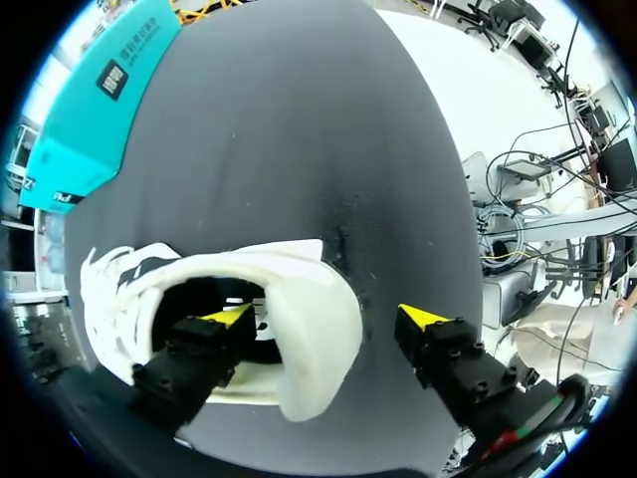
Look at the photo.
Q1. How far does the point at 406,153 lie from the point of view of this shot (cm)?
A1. It's about 17.5 cm away.

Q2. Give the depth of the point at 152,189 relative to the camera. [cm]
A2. The point at 152,189 sits about 16.9 cm away.

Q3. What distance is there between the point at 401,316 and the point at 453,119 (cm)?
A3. Straight line: 145.6 cm.

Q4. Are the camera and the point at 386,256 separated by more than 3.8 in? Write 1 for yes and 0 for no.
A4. 1

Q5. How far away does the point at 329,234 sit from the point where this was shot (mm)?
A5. About 167 mm from the camera.

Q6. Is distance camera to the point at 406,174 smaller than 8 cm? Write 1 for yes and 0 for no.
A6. 0

